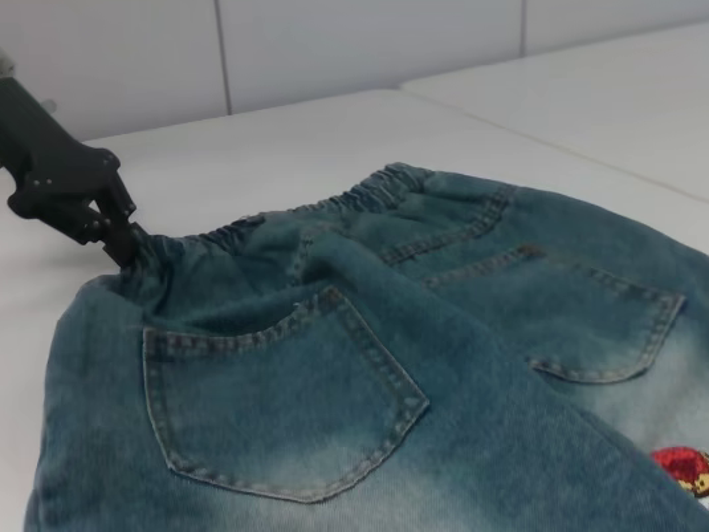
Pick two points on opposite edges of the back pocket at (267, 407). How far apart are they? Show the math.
Physical size ≈ 12.3 cm
Edges: (155, 433), (407, 376)
Size in the image = √((407 − 155)² + (433 − 376)²) = 258 px
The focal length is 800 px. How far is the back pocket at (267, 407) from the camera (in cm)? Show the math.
Distance from the camera = focal length × physical size ÷ size in the image = 800 × 12.3 ÷ 258 = 38.1 cm
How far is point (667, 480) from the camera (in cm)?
30.6
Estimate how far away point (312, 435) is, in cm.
36.7
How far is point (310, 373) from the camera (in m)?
0.409
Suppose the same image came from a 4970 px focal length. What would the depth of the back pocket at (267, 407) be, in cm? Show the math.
Distance from the camera = focal length × physical size ÷ size in the image = 4970 × 12.3 ÷ 258 = 236.9 cm
